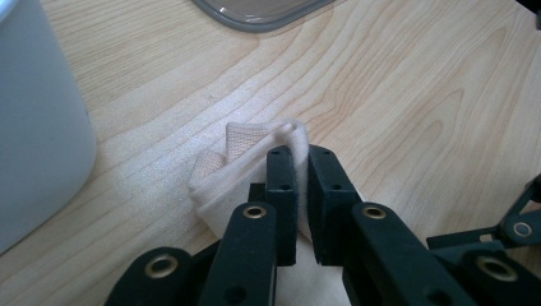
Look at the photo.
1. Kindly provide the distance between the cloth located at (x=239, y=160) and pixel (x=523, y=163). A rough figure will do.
around 0.21 m
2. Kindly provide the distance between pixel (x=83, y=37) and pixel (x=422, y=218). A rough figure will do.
around 0.20 m
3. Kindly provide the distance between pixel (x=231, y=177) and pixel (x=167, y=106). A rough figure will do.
around 0.06 m
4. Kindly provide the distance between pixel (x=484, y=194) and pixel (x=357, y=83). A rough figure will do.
around 0.10 m
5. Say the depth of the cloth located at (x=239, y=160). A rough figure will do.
around 0.10 m
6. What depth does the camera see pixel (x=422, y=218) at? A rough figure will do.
around 0.15 m
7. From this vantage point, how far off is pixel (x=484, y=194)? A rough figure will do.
around 0.17 m
